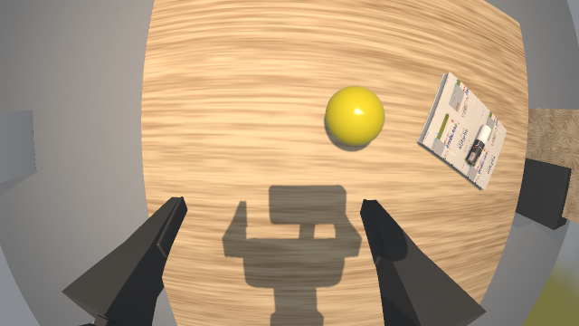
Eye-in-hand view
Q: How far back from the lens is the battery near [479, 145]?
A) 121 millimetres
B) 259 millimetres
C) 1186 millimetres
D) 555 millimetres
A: B
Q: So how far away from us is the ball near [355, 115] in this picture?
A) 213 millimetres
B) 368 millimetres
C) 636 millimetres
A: A
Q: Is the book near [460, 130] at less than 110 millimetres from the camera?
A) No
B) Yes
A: A
